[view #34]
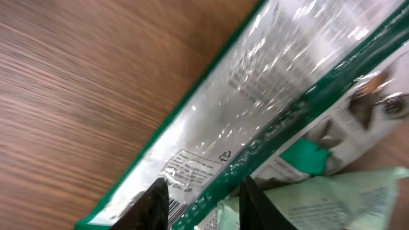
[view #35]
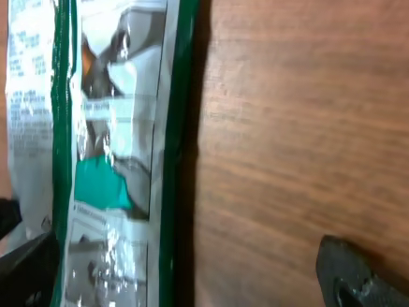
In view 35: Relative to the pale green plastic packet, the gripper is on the right.
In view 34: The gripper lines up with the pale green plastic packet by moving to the right.
